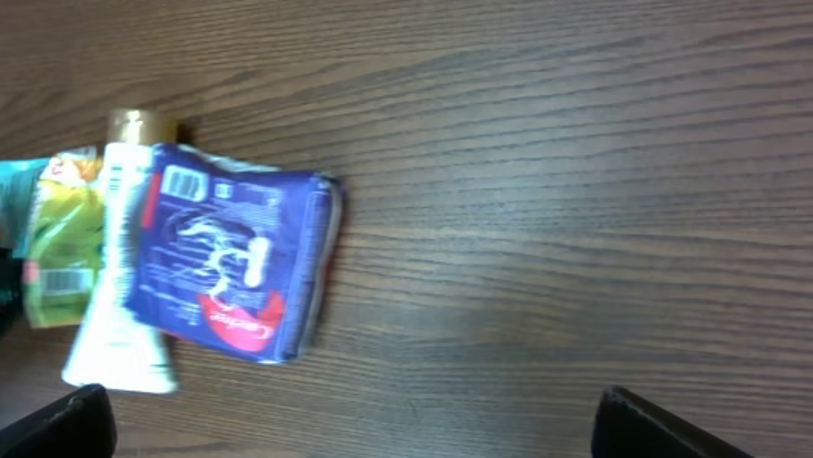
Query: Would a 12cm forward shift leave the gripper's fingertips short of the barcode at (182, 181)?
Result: yes
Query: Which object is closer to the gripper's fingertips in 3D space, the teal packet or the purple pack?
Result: purple pack
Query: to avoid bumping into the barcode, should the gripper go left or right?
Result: right
